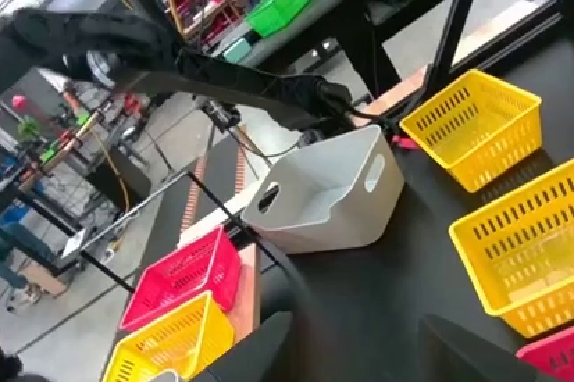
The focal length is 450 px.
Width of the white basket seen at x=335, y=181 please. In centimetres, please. Around 21.9 cm
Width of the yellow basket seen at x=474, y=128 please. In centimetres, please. Around 13.8 cm
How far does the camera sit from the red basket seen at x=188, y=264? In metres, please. Around 0.626 m
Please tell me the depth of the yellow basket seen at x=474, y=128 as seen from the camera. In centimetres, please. Around 57.1 cm
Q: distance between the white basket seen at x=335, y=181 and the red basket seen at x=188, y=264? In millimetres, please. Around 247 mm
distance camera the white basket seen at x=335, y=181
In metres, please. Around 0.680 m
